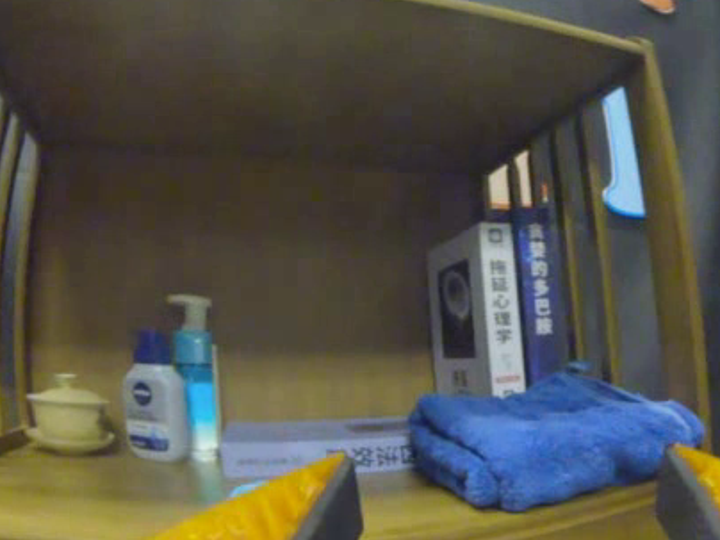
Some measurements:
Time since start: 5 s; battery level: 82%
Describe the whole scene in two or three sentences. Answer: The view looks into a wooden shelf with slatted sides. On the left are a cream lidded cup on a saucer, a white bottle with a dark blue cap and a blue pump bottle, while a book lies flat in the middle. On the right, two books stand upright behind a folded blue towel, and parts of an orange and dark gripper show at the bottom edge.
distance from camera to the surface at (155,237)? (Unit: centimetres) Answer: 62.9 cm
Distance between the point located at (70,492) and the folded blue towel located at (546,437) please
(Unit: centimetres) Answer: 33.0 cm
Is the lidded cup located at (70,412) further away from the camera than the folded blue towel located at (546,437)? (yes/no) Answer: yes
Estimate the distance from the camera to the point located at (70,492). (Unit: centimetres) Answer: 35.1 cm
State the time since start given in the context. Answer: 5 s
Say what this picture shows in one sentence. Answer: A wooden shelf holds a lidded cup, two bottles, some books and a folded blue towel, with orange gripper fingers in the foreground.
